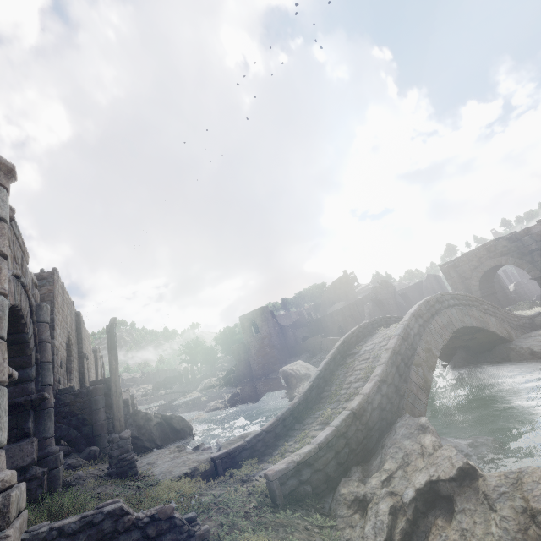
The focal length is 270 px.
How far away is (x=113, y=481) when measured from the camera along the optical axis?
7457 mm

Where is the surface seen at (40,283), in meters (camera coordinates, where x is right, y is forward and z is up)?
(-10.64, 12.50, -0.61)

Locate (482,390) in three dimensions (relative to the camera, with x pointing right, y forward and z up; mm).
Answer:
(10433, 13328, -5894)

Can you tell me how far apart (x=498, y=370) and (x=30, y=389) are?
18.7 meters

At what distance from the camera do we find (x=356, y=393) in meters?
9.58

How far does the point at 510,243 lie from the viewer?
68.3 ft

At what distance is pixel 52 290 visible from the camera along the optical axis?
41.3 ft

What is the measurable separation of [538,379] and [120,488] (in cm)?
1633

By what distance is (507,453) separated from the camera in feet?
24.9

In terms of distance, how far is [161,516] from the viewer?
3.76 m

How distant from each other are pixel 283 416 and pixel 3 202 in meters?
10.0

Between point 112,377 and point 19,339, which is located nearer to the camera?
point 19,339

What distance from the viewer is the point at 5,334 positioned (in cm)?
384

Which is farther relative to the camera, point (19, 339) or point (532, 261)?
point (532, 261)

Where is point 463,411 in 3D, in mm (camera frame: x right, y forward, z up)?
(8725, 12219, -6358)

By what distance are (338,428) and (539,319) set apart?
16042mm

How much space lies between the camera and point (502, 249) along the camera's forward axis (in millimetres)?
21250

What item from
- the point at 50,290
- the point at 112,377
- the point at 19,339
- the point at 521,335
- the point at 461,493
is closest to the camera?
the point at 461,493

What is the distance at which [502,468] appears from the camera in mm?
6949

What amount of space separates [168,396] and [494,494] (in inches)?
3151

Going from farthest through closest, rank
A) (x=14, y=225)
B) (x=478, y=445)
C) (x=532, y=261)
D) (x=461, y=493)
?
(x=532, y=261) > (x=478, y=445) > (x=14, y=225) > (x=461, y=493)

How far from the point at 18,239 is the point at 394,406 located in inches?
436
